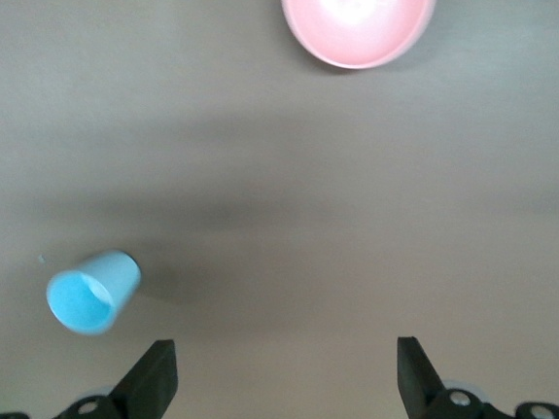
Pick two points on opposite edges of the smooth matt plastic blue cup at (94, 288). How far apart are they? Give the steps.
Real size ≈ 8.0 cm
Edges: (83, 263), (111, 324)
Size in pixels = sqrt((111 - 83)^2 + (324 - 263)^2) = 67 px
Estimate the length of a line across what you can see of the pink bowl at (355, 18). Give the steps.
Real size ≈ 13.2 cm
Edges: (287, 19), (429, 19)
Size in pixels = 429 - 287 = 142 px
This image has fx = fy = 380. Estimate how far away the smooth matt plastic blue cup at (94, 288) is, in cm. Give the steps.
Distance from the camera = focal length * real size / size in pixels = 380 * 8.0 / 67 = 45.4 cm
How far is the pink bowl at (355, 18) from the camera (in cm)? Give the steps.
Distance from the camera = focal length * real size / size in pixels = 380 * 13.2 / 142 = 35.3 cm
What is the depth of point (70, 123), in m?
0.45
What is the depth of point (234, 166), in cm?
45.0
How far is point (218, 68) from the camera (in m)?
0.42
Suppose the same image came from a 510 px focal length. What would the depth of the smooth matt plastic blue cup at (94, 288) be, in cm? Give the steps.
Distance from the camera = focal length * real size / size in pixels = 510 * 8.0 / 67 = 60.9 cm
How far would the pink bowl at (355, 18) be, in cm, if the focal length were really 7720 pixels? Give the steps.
Distance from the camera = focal length * real size / size in pixels = 7720 * 13.2 / 142 = 717.6 cm
